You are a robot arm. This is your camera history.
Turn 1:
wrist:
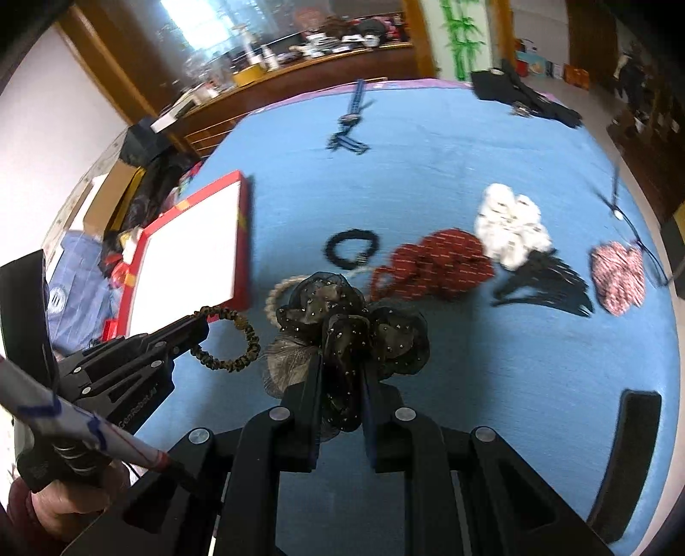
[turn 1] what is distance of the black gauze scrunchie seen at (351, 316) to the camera About 12.5 cm.
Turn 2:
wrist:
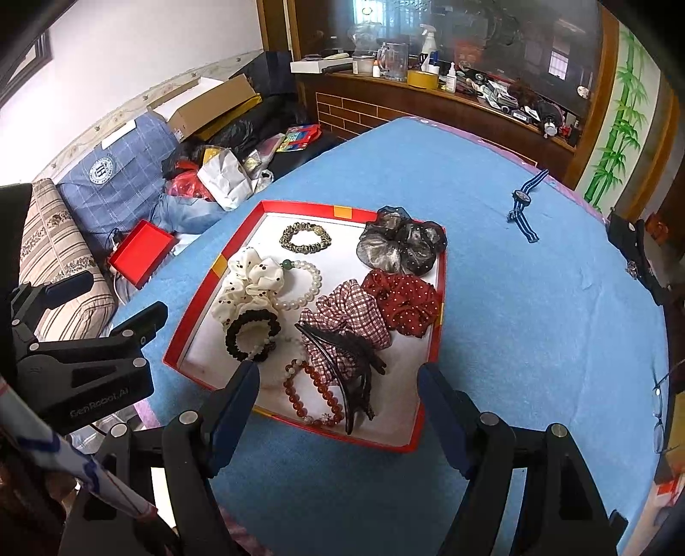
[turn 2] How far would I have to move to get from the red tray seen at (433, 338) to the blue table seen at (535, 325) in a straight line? About 15.5 cm.
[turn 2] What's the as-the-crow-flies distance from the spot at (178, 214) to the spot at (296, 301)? About 81.3 cm.
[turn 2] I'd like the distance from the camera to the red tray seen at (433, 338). About 24.6 cm.
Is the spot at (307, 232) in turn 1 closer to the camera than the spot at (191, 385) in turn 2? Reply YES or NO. NO.
